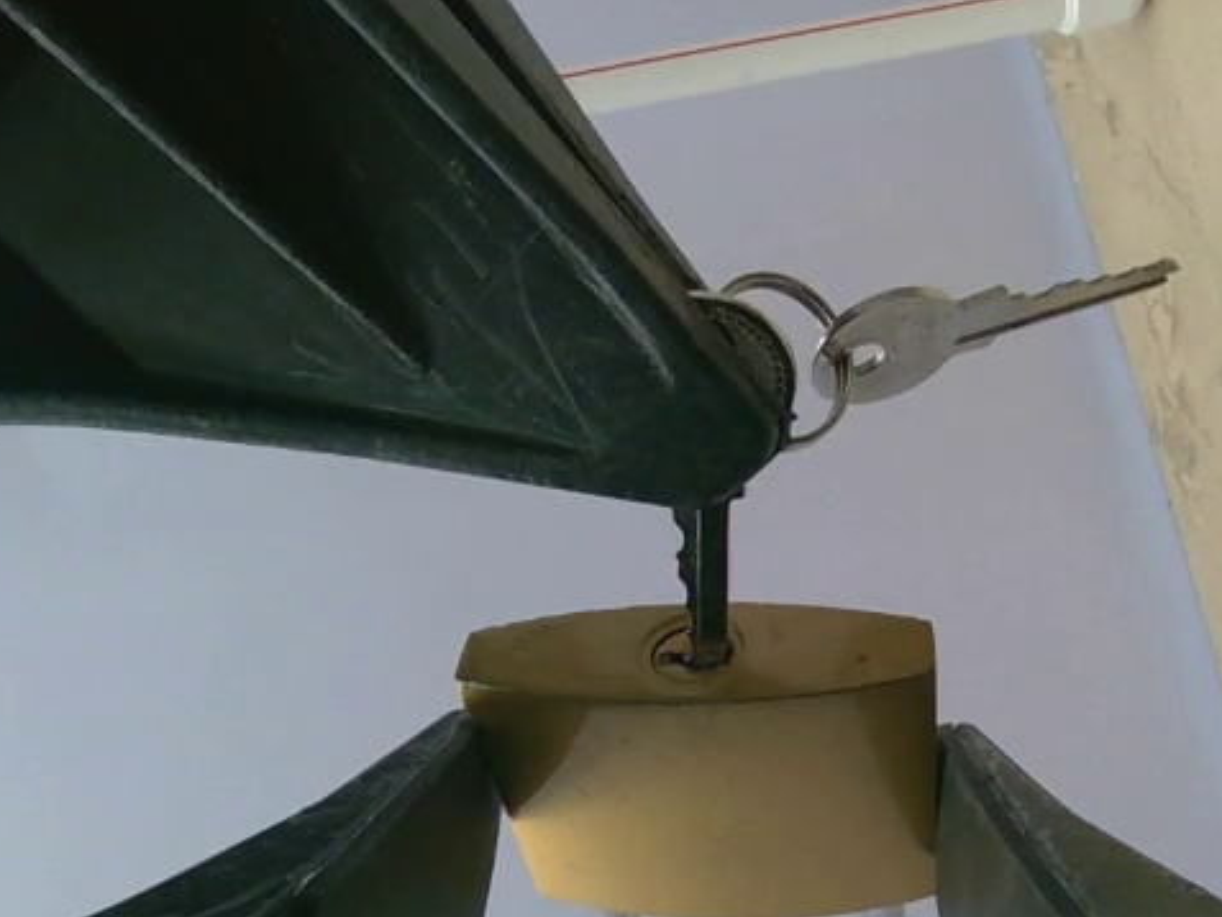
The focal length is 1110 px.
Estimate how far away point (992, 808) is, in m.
0.107
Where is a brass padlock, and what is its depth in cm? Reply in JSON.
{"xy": [723, 792], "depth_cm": 12.6}
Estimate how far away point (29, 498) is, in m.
0.688
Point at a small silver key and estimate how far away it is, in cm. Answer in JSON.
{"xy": [874, 334], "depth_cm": 12.1}
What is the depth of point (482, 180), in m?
0.100
